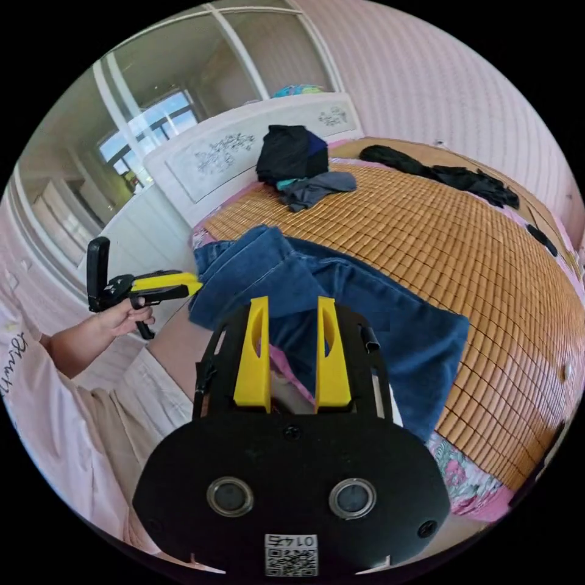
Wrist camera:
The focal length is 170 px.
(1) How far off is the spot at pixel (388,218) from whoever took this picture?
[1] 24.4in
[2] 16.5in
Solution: [2] 16.5in
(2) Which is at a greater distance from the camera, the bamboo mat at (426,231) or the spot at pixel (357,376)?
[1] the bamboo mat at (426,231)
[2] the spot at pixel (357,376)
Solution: [1] the bamboo mat at (426,231)
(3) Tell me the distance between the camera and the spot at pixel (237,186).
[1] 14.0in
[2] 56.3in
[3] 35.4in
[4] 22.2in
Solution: [3] 35.4in
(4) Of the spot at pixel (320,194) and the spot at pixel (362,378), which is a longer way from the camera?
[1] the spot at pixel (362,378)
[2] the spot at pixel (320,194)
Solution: [2] the spot at pixel (320,194)
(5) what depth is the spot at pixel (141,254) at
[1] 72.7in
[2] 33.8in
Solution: [2] 33.8in
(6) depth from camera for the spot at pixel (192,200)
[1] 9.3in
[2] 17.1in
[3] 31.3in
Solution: [3] 31.3in
